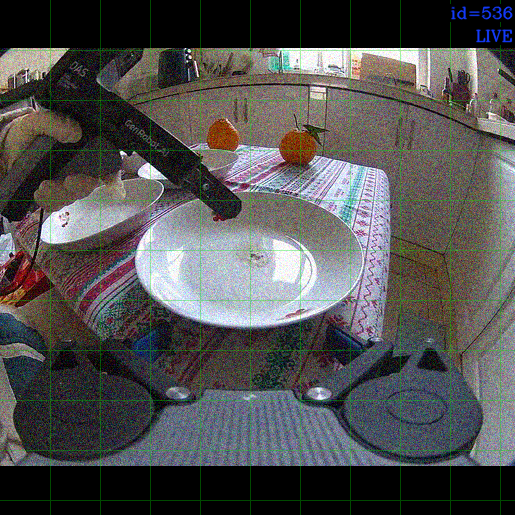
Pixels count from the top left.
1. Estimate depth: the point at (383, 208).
The point at (383, 208) sits 320 mm from the camera.
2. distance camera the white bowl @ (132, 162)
The white bowl @ (132, 162) sits 423 mm from the camera.
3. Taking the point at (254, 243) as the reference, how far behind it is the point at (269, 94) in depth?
Seen from the camera, the point at (269, 94) lies further off than the point at (254, 243) by about 743 mm.
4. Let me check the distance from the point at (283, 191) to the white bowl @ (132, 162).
The white bowl @ (132, 162) lies at a distance from the point at (283, 191) of about 323 mm.
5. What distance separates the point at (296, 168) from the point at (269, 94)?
The point at (296, 168) and the point at (269, 94) are 852 mm apart.
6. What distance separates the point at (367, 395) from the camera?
The scene depth at the point at (367, 395) is 52 mm.
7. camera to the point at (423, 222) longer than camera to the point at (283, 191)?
Yes.
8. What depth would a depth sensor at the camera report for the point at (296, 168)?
The distance between the lens and the point at (296, 168) is 451 mm.
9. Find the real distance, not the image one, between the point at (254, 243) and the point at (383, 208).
As the crow flies, the point at (254, 243) to the point at (383, 208) is 232 mm.
